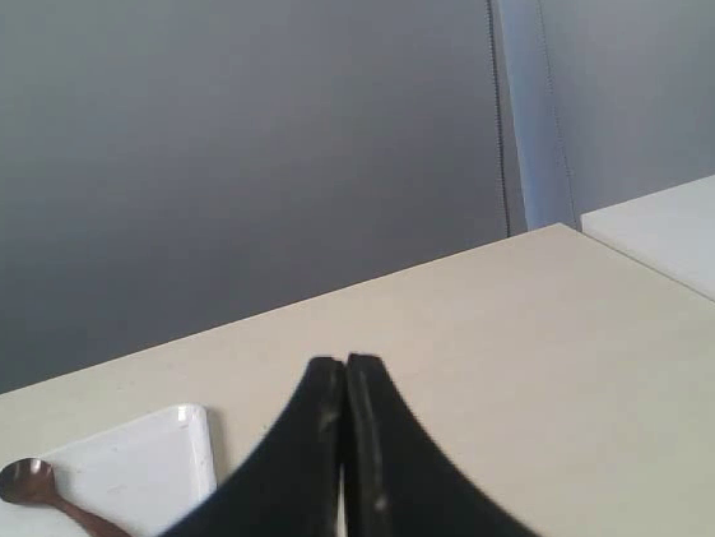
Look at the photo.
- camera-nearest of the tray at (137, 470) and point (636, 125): The tray at (137, 470).
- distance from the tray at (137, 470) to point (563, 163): 78.3 cm.
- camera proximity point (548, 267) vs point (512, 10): Point (548, 267).
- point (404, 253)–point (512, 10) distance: 39.9 cm.
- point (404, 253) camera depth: 101.2 cm.
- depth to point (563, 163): 100.3 cm.
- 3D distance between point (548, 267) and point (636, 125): 33.8 cm.
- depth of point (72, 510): 46.2 cm.
